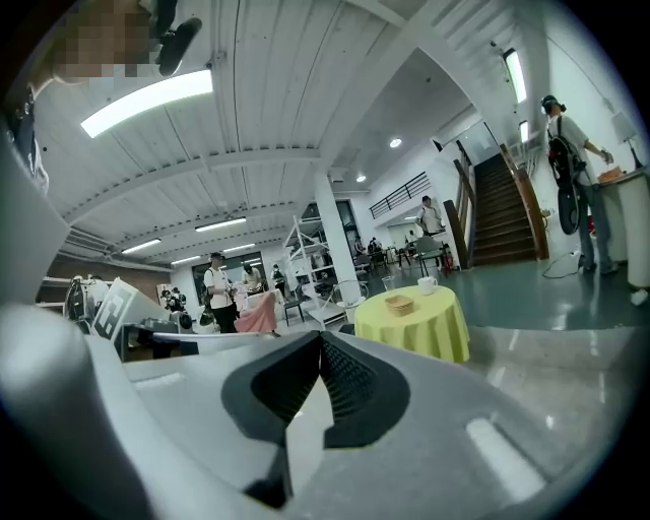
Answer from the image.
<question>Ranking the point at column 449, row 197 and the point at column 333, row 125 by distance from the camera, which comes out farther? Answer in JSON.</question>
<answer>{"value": "point at column 449, row 197"}</answer>
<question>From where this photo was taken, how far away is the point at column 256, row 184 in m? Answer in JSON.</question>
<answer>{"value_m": 2.67}</answer>
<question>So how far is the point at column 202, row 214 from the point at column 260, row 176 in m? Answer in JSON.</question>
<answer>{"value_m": 1.78}</answer>
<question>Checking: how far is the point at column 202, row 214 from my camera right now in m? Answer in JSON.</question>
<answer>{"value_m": 2.96}</answer>
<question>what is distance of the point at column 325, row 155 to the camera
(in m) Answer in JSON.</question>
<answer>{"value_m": 2.09}</answer>
